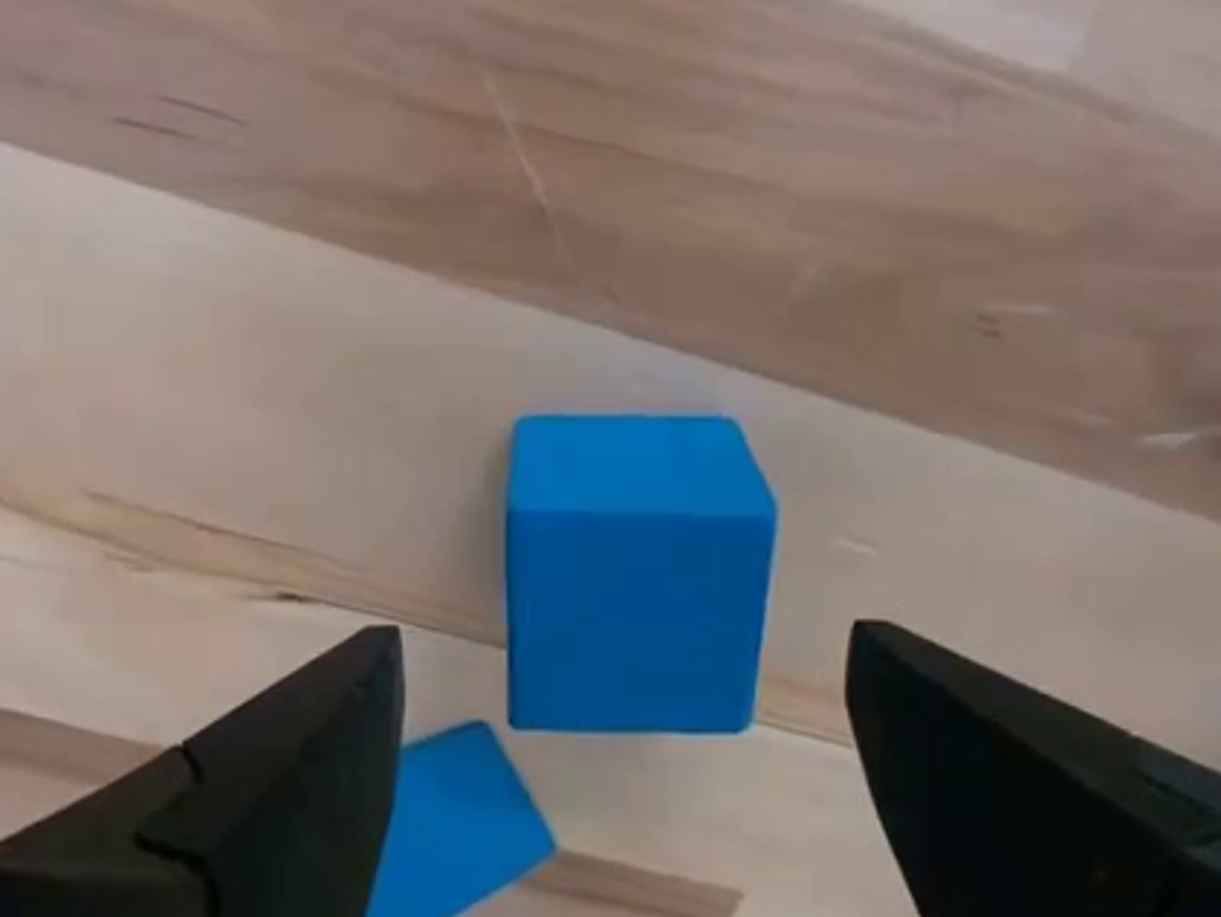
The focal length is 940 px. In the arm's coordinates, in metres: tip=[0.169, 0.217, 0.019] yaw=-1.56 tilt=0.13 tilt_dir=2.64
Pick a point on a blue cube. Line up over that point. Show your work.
Blue cube: at (637, 568)
Spot straight below the gripper: (639, 662)
Offset right in the image ~ -0.001 m
Offset up in the image ~ 0.013 m
Image right, in the arm's axes = (cos(yaw), sin(yaw)) = (cos(-1.56), sin(-1.56)) = (0.011, -1.000)
Image up, in the arm's axes = (-sin(yaw), cos(yaw)) = (1.000, 0.011)
Move = offset right * image right + offset up * image up = -0.001 * (0.011, -1.000) + 0.013 * (1.000, 0.011) = (0.013, 0.001) m
New position = tip + move = (0.169, 0.217) + (0.013, 0.001) = (0.182, 0.218) m
Length of the move = sqrt(0.013**2 + 0.001**2) = 0.013 m
Already lined up (within 0.02 m)? 0.013 < 0.02, so yes
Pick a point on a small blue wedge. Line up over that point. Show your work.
Small blue wedge: at (447, 825)
Spot straight below the gripper: (639, 662)
Offset right in the image ~ -0.029 m
Offset up in the image ~ -0.049 m
Image right, in the arm's axes = (cos(yaw), sin(yaw)) = (cos(-1.56), sin(-1.56)) = (0.011, -1.000)
Image up, in the arm's axes = (-sin(yaw), cos(yaw)) = (1.000, 0.011)
Move = offset right * image right + offset up * image up = -0.029 * (0.011, -1.000) + (-0.049) * (1.000, 0.011) = (-0.049, 0.028) m
New position = tip + move = (0.169, 0.217) + (-0.049, 0.028) = (0.120, 0.245) m
Length of the move = sqrt((-0.049)**2 + 0.028**2) = 0.056 m
Already lined up (within 0.02 m)? 0.056 >= 0.02, so no
